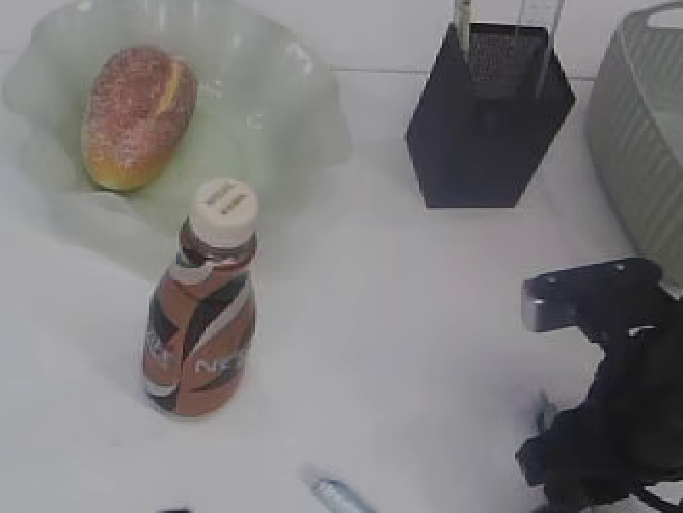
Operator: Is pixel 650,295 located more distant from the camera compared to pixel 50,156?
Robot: No.
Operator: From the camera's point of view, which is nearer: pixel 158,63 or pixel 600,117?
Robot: Pixel 158,63.
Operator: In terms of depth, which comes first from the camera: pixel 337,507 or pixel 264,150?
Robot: Pixel 337,507.
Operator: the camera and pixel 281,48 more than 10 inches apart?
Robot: Yes.
